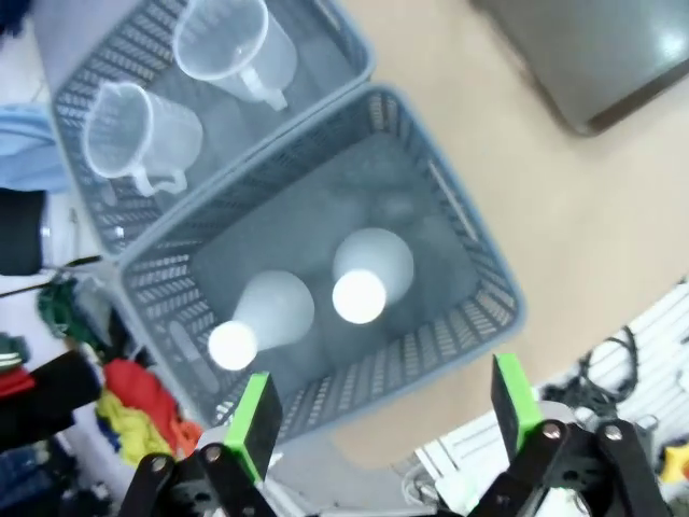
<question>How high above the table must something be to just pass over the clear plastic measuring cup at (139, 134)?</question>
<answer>About 123 millimetres.</answer>
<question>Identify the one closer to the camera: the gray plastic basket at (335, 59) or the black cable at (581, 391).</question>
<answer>The gray plastic basket.</answer>
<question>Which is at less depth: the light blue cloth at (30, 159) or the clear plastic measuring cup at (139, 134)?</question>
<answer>The clear plastic measuring cup.</answer>
